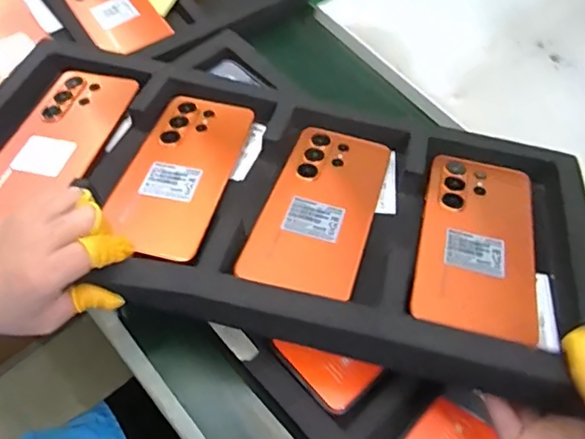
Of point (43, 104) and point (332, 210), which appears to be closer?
point (332, 210)

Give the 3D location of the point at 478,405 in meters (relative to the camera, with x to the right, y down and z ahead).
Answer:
(0.133, 0.133, 0.377)

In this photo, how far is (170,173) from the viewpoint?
1.311ft

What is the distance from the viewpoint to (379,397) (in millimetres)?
373

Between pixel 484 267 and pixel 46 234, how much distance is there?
28.2 cm

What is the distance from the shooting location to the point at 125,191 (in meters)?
0.38

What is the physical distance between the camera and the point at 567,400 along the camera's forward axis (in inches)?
11.91

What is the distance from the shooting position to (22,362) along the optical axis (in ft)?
3.58

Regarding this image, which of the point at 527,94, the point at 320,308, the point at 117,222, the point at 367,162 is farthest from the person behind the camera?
the point at 527,94

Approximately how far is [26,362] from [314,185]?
3.166 ft

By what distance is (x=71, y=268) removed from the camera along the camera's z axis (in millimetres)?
304

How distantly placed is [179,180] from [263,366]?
153mm

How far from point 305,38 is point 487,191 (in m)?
0.28

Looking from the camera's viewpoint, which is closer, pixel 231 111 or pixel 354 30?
pixel 231 111

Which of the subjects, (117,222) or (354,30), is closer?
(117,222)

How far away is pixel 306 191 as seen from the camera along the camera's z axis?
1.304ft

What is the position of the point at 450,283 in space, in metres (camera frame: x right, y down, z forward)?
(0.103, 0.042, 0.345)

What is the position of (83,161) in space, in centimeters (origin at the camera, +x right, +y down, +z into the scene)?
(-16.6, -4.6, 40.7)

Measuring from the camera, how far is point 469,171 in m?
0.42

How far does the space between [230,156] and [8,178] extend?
6.77 inches

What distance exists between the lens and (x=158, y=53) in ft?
1.71

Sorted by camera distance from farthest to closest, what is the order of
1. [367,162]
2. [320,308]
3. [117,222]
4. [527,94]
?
[527,94] → [367,162] → [117,222] → [320,308]

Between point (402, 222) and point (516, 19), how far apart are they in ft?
1.14
